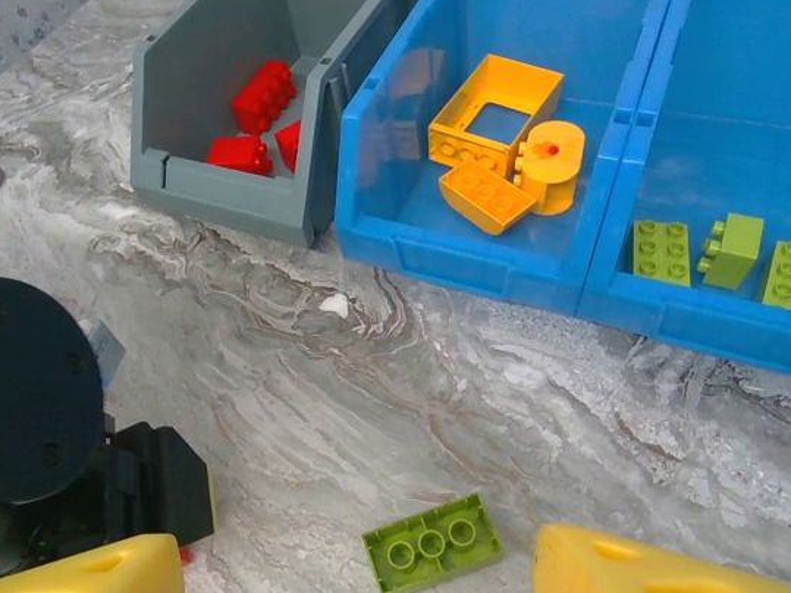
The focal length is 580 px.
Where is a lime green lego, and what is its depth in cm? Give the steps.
Pixel: (446, 540)
Opposite edges: (373, 568), (492, 525)
Size in pixels = sqrt((492 - 373)^2 + (568 - 525)^2) = 127 px
Physical size ≈ 6.3 cm
Depth = focal length * physical size / size in pixels = 580 * 6.3 / 127 = 28.8 cm
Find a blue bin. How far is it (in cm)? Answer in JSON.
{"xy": [724, 134], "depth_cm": 41.4}
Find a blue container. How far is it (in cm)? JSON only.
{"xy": [593, 34], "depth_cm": 41.1}
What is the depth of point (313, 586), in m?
0.300
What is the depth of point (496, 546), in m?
0.277
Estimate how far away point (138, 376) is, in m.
0.391
